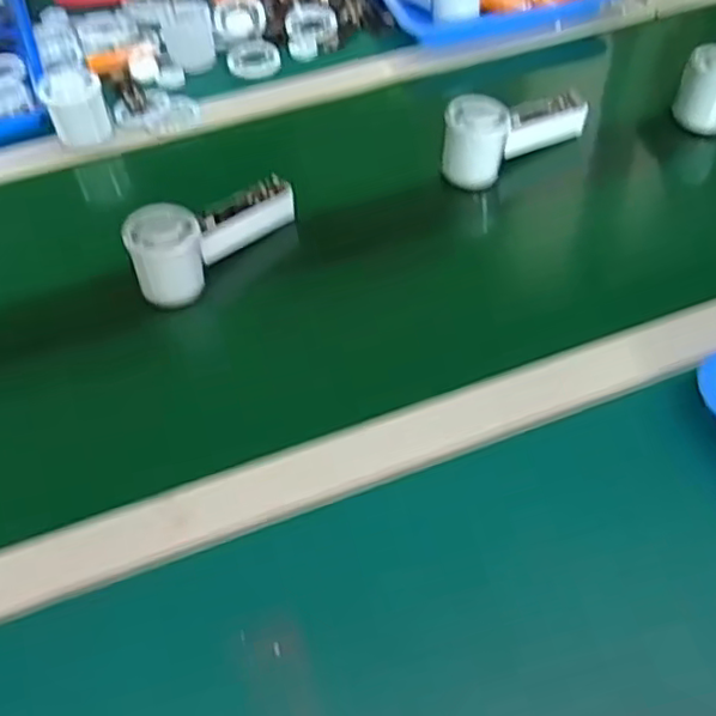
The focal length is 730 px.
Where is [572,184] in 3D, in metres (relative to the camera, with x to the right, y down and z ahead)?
(0.314, -0.252, 1.063)

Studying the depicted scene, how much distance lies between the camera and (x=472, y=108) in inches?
25.11

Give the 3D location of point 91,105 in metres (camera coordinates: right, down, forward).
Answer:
(-0.257, -0.243, 0.702)

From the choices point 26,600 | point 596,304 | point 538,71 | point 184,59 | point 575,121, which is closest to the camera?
point 26,600

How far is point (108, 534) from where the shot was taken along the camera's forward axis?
1.519ft

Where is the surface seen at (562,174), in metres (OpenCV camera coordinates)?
(0.297, -0.267, 1.060)

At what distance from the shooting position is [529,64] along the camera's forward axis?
3.020 ft

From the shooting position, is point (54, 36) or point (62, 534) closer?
point (62, 534)

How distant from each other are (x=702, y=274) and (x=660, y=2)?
37.5 cm

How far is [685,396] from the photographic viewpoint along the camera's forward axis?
0.47 m

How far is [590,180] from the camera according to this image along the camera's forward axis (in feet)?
3.45

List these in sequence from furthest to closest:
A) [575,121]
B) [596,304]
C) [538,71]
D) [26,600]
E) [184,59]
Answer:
[596,304]
[538,71]
[184,59]
[575,121]
[26,600]

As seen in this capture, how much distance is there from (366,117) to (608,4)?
0.999 ft

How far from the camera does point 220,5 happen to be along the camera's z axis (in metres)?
0.84

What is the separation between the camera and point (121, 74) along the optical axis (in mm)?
787

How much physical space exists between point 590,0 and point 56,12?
0.62m

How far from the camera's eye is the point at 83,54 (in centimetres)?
79.8

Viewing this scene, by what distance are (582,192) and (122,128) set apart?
2.150ft

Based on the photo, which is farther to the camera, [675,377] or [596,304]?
[596,304]

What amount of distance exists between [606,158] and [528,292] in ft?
0.76

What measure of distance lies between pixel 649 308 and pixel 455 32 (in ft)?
1.71

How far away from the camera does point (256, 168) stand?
826mm

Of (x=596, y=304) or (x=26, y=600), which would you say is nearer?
(x=26, y=600)
